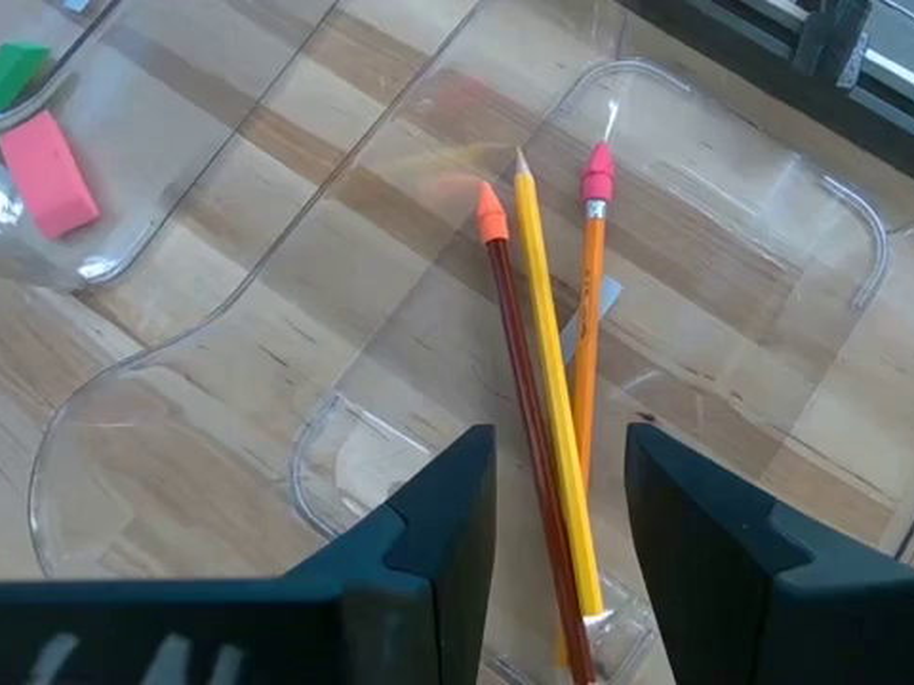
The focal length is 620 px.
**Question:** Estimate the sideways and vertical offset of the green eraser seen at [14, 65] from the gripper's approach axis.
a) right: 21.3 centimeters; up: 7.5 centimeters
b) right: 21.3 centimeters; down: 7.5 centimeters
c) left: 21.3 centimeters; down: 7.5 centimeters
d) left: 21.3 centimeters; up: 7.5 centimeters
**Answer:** d

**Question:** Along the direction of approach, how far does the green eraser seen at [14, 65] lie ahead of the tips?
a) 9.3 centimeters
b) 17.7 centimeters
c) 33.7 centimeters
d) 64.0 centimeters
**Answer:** b

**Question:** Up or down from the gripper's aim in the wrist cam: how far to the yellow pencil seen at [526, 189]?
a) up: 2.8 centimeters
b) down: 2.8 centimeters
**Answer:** a

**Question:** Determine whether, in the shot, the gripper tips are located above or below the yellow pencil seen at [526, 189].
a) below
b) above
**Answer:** a

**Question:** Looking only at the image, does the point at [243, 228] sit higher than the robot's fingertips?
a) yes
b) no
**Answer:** a

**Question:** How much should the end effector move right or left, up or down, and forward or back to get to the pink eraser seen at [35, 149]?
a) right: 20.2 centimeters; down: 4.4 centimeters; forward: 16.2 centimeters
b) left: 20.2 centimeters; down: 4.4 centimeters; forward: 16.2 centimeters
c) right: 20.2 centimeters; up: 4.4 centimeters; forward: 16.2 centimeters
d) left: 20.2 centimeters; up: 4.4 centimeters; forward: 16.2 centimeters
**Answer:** d

